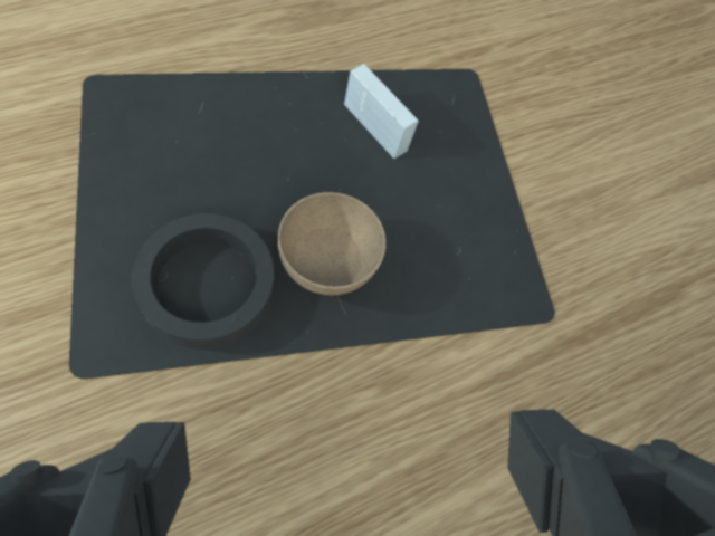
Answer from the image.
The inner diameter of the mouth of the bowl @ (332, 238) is 78 mm.
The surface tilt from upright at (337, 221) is 35°.
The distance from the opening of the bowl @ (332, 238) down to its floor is 34 mm.
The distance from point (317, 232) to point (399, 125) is 116 mm.
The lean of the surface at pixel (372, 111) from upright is 0°.
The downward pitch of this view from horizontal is 64°.
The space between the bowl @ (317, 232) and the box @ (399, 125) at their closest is 83 mm.
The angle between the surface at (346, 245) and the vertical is 90°.
